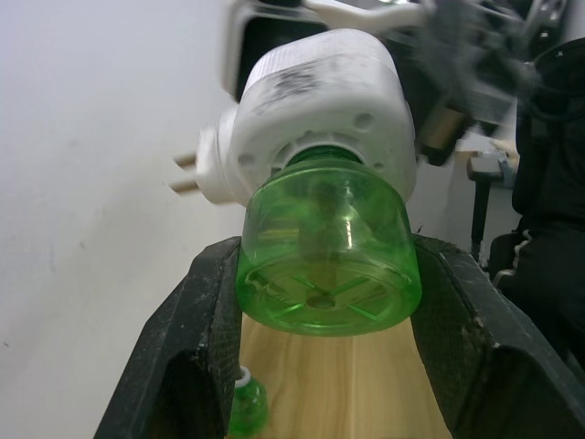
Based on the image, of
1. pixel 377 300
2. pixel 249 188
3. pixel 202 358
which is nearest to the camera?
pixel 202 358

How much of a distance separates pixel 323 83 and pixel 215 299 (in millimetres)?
58

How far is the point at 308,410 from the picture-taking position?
0.347 m

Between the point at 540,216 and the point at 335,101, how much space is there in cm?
101.3

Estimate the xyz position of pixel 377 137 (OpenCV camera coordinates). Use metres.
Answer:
(0.023, -0.021, 0.094)

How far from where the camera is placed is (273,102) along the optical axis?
0.303ft

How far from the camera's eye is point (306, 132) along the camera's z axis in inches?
3.69

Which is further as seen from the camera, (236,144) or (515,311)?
(236,144)

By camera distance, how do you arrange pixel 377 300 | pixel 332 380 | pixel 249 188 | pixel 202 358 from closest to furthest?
pixel 202 358
pixel 377 300
pixel 249 188
pixel 332 380

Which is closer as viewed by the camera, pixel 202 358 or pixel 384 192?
pixel 202 358

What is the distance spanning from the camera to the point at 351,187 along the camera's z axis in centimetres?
8.0

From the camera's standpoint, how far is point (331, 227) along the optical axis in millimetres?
74

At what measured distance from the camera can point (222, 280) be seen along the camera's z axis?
0.072m

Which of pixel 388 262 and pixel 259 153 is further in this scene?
pixel 259 153

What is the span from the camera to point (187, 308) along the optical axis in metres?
0.065

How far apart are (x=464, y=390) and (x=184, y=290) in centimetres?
5.5

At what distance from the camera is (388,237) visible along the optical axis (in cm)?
7.6

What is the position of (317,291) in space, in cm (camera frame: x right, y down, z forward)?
(0.6, 1.6, 7.9)

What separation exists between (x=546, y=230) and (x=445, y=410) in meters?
1.001

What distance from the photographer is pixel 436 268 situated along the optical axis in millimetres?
75

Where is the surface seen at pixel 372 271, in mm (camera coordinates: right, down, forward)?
(17, 11, 72)

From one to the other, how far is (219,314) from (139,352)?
1.5cm
